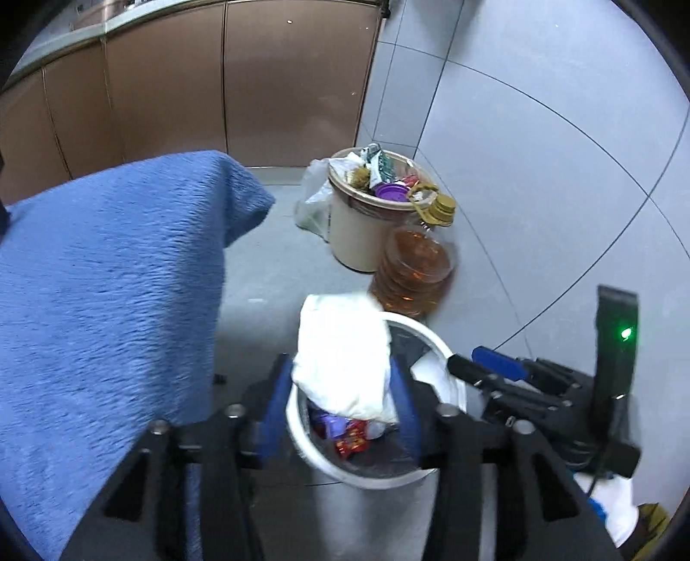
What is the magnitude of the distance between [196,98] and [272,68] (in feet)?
0.862

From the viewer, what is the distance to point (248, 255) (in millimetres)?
758

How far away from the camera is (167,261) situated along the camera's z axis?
0.481ft

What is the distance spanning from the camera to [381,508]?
418mm

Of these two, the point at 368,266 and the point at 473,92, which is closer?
the point at 473,92

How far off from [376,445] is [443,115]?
30.12 inches

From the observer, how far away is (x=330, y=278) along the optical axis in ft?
2.461

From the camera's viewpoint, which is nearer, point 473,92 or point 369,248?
point 473,92

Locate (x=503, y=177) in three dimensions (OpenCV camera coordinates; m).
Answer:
(0.294, -0.204, 0.384)

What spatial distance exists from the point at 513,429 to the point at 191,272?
199 millimetres

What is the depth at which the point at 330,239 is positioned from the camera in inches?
30.08

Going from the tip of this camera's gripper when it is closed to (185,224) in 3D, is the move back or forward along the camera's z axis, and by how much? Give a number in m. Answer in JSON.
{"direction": "forward", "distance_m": 0.038}

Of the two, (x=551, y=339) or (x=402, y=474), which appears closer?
(x=402, y=474)

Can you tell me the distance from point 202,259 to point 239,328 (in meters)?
0.476

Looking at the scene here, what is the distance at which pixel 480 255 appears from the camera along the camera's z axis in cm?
47.7

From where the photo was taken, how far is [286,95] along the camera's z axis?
2.160ft

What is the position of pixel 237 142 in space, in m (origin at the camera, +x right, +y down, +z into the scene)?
(-0.360, -0.512, 0.768)

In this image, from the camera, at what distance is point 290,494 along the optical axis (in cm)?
41.3

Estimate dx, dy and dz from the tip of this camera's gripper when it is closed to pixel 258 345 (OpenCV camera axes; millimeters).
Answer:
(-198, 97, 473)

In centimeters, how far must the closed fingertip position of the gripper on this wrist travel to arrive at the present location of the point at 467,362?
12.1

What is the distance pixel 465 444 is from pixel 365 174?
2.092 ft

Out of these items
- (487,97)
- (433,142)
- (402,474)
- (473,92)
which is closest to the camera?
(402,474)

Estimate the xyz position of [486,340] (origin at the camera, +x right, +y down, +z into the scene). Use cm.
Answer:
(28.6, 9.9, 45.9)

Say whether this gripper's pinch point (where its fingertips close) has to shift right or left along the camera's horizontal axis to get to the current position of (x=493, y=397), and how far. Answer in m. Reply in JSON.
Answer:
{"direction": "right", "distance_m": 0.094}

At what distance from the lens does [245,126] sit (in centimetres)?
72.4

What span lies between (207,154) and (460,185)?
0.511 metres

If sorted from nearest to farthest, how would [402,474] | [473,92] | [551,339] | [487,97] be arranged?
[402,474], [551,339], [487,97], [473,92]
